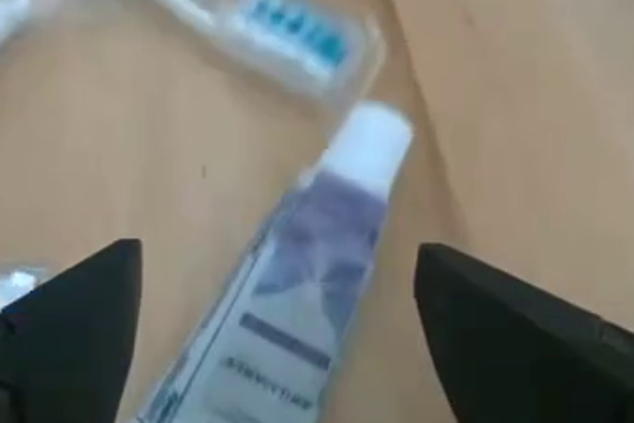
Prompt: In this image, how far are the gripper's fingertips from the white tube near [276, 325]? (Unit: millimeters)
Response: 18 millimeters

